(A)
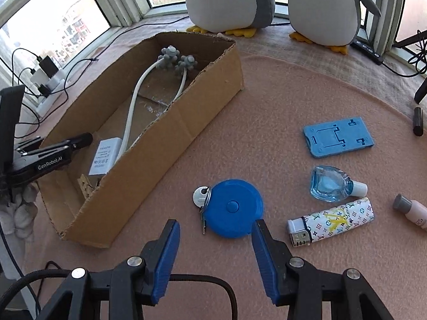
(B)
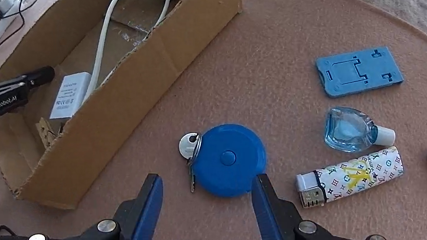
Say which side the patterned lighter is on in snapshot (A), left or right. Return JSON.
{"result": "right"}
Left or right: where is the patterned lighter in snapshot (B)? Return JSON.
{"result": "right"}
